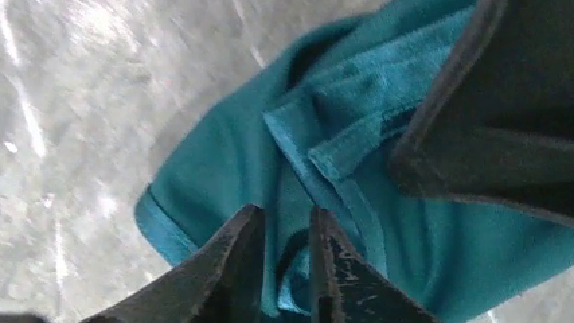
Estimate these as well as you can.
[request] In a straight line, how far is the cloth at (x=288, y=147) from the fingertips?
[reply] about 0.018 m
